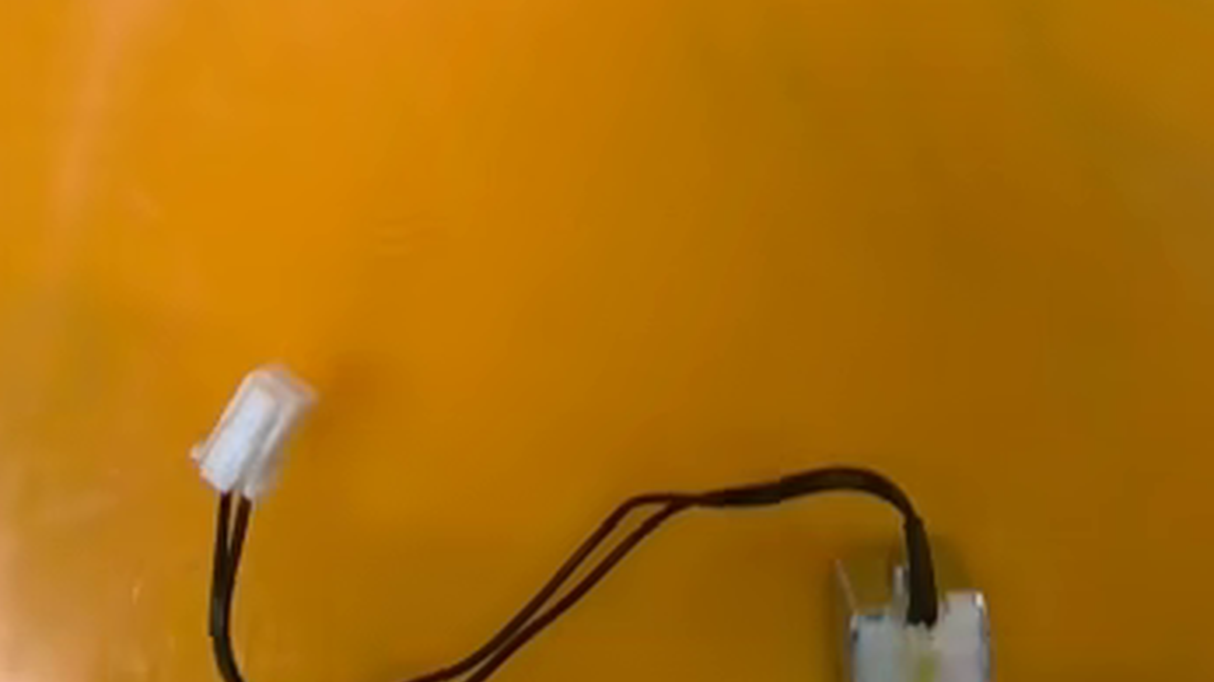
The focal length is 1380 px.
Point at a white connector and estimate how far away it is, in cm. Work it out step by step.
Position in the image: (250, 449)
Opposite edges: (217, 490), (295, 378)
Span in the image = sqrt((295 - 217)**2 + (490 - 378)**2) = 136 px
Real span ~ 1.1 cm
Distance from the camera = focal length * real span / span in the image = 1380 * 1.1 / 136 = 11.2 cm
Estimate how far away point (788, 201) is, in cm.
11.1
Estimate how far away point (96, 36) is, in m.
0.104
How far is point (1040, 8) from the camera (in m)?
0.110
